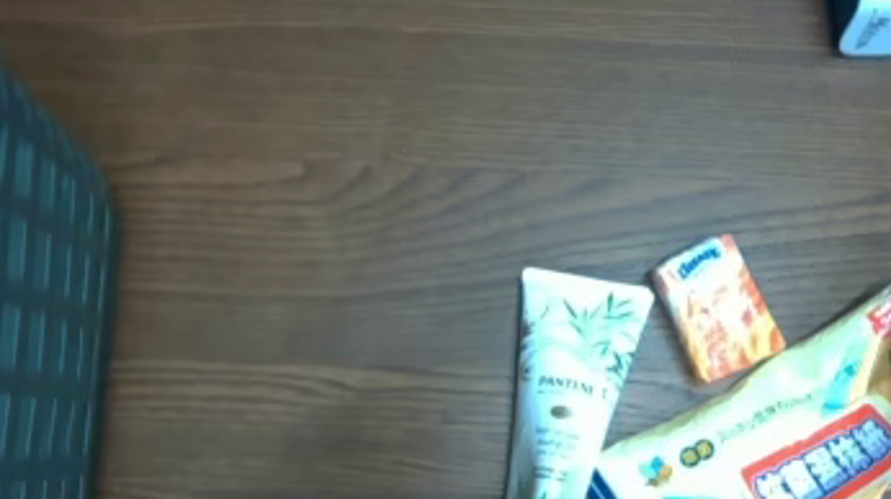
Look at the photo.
- How much does the orange box measure along its longest side?
- That's around 3.0 inches.
- How wide does the hand have to open to take the orange box?
- That'd be about 2.0 inches.
